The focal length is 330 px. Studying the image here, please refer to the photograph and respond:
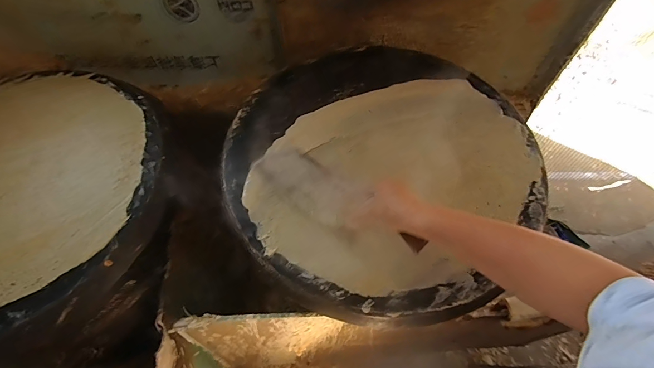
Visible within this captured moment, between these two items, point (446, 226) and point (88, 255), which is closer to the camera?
point (446, 226)

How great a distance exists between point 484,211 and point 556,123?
2.328 feet

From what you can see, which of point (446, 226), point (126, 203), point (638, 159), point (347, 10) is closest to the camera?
point (446, 226)

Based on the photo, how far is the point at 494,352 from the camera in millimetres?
1132

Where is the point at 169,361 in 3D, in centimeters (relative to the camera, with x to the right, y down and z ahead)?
(-35.9, 40.3, 75.7)

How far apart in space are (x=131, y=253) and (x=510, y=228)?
0.598 meters

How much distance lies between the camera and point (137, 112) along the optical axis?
704 mm

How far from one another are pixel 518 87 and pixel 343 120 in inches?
26.21

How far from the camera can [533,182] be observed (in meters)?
0.622

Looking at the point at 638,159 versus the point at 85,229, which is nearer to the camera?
the point at 85,229

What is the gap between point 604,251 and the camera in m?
1.288

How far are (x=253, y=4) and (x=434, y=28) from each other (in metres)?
0.470

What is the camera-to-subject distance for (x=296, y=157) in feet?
2.099

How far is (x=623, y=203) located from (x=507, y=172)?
2.930ft

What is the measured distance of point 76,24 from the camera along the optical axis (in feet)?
2.835

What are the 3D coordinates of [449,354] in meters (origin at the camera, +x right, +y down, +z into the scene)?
(0.415, 0.575, 1.125)

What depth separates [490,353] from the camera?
1.130m

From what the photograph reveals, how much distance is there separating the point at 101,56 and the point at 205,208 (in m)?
0.573

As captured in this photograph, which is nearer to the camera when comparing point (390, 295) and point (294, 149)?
point (390, 295)

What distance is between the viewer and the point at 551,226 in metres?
1.259

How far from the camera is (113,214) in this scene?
0.586m

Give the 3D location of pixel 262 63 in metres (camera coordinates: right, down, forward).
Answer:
(-0.186, -0.349, 0.964)

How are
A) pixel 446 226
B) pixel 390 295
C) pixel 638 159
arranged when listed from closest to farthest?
pixel 446 226 < pixel 390 295 < pixel 638 159
